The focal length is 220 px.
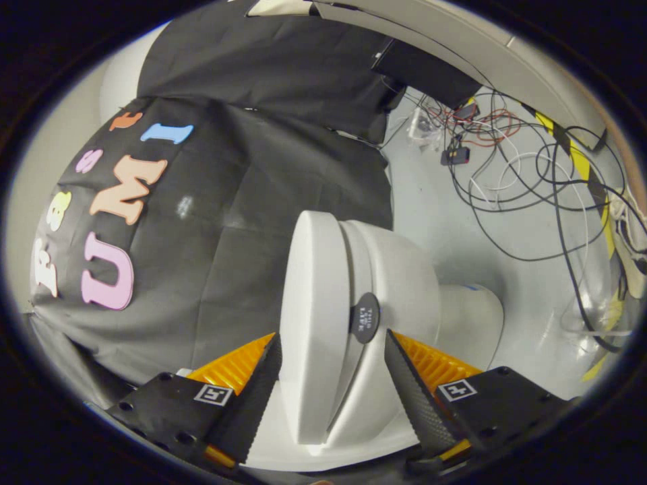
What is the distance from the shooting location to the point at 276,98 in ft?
2.967

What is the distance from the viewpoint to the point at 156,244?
631 millimetres

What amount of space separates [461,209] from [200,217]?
843 mm

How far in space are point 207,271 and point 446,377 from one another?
755mm

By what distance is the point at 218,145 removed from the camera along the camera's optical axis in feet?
2.691

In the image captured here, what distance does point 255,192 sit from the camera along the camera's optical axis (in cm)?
82.4

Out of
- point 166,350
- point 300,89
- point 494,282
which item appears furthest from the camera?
point 300,89

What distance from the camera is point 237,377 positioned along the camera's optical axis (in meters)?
0.080

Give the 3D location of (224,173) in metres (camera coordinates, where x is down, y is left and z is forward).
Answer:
(-0.326, 0.406, 0.803)

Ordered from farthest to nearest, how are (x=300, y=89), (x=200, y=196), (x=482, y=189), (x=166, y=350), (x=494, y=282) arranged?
(x=300, y=89) → (x=200, y=196) → (x=166, y=350) → (x=482, y=189) → (x=494, y=282)

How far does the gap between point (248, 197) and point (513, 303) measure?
899 millimetres

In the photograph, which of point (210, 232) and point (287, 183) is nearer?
point (210, 232)

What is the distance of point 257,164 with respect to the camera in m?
0.871

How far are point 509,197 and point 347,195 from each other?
2.219 ft

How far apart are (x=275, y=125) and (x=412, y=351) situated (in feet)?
3.641

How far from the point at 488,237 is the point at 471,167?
22.4 cm

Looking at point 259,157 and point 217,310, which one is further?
point 259,157

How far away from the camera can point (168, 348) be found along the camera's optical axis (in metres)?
0.530

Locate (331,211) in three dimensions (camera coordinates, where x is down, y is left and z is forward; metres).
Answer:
(-0.148, -0.034, 0.896)

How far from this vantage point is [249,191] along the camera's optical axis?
818mm

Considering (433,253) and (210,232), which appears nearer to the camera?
(433,253)

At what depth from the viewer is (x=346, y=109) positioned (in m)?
0.980

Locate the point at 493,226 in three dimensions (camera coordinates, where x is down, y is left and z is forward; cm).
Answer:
(-4.5, -37.2, 38.0)
